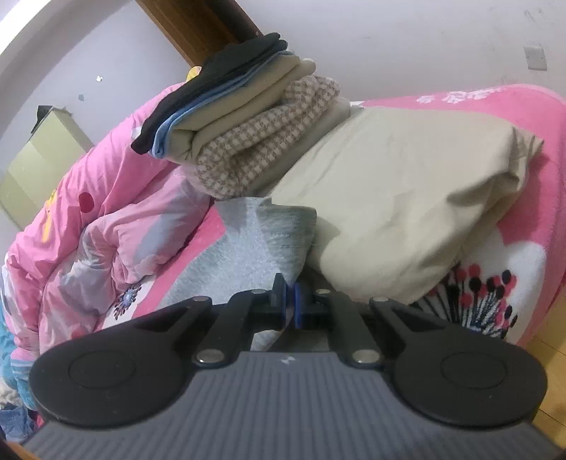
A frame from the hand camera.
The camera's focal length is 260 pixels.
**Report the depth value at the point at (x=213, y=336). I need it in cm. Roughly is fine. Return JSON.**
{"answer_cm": 7}

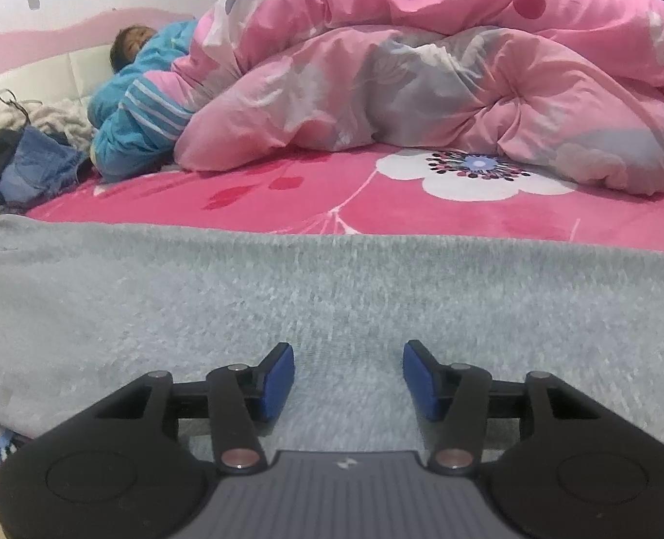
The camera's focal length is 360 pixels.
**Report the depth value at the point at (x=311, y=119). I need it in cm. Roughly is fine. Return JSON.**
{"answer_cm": 46}

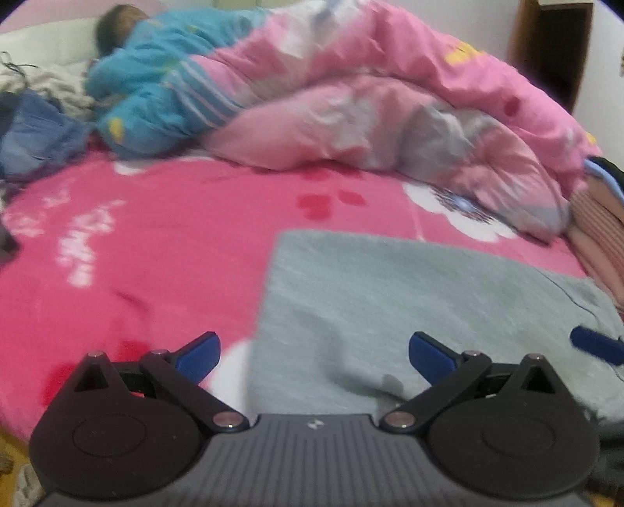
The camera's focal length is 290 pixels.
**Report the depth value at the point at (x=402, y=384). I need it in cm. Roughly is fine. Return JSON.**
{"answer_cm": 18}

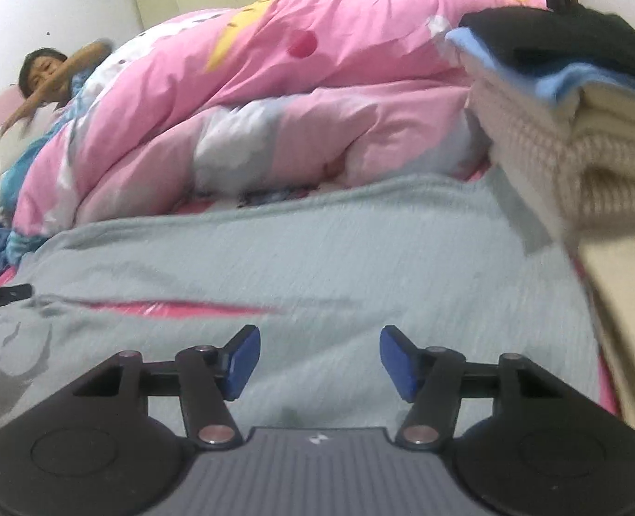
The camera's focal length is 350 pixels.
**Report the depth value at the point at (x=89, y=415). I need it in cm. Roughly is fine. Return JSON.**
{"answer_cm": 6}

